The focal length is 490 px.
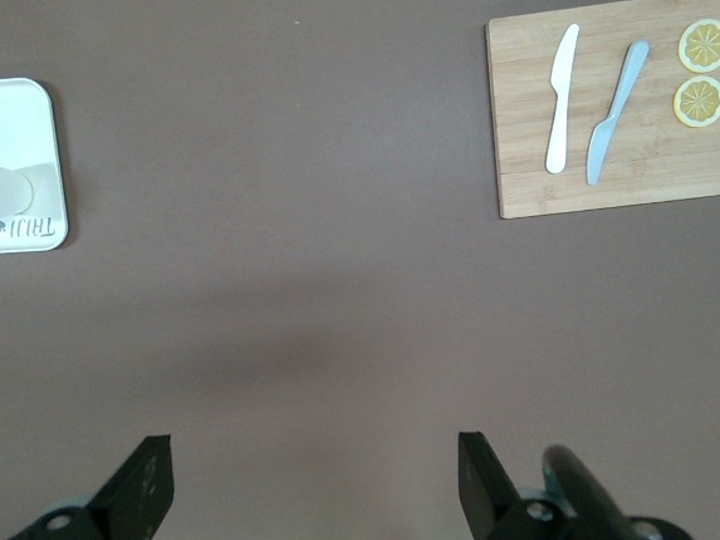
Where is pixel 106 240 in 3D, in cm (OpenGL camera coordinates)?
(-33.8, 3.9, -63.6)

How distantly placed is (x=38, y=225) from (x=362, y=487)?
56.6 centimetres

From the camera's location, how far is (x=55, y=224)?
2.064 feet

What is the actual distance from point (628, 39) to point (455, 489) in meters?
0.615

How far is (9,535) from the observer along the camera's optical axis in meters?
0.704

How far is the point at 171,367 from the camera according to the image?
2.164 ft

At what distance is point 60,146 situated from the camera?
61.8cm

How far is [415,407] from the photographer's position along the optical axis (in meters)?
0.661

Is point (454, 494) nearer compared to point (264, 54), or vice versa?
point (264, 54)

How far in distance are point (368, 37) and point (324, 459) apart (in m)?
0.558

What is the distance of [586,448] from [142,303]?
2.071ft

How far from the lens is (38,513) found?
0.698 meters

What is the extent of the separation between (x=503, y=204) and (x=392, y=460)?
0.375 m

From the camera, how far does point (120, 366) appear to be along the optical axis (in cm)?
66.1

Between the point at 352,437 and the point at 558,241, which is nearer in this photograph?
the point at 558,241

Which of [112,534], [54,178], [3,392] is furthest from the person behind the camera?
[3,392]

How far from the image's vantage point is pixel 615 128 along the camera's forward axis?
23.34 inches

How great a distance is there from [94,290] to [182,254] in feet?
0.441

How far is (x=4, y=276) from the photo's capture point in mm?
646

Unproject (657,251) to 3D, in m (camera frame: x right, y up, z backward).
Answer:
(0.378, 0.023, -0.623)

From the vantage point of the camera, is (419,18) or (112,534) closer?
(112,534)

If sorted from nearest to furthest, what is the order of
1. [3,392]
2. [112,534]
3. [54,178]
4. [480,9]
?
[112,534] < [480,9] < [54,178] < [3,392]

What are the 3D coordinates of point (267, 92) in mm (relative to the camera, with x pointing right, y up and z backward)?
(-117, 223, -603)
